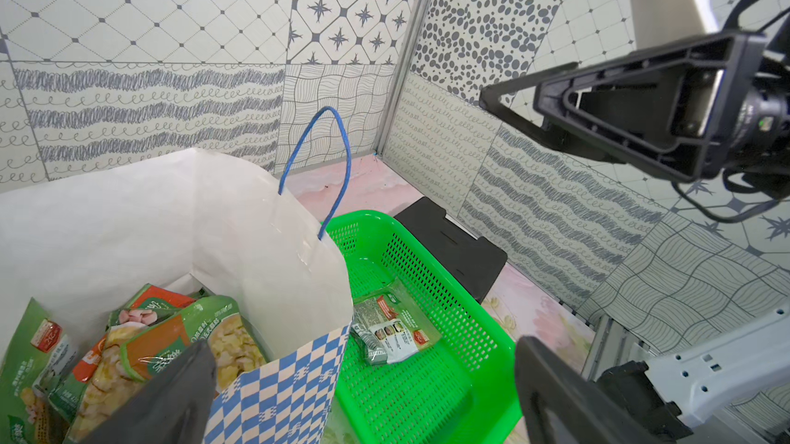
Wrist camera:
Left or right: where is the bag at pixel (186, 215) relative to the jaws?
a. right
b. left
b
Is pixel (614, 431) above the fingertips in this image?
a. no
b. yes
a
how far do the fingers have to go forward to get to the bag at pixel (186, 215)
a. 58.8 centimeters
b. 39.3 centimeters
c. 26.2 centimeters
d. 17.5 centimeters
c
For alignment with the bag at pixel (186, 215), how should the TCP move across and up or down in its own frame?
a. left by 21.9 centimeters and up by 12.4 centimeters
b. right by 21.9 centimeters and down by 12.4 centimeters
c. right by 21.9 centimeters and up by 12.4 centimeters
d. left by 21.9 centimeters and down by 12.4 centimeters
d
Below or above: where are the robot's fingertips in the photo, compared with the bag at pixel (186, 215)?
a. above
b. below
b
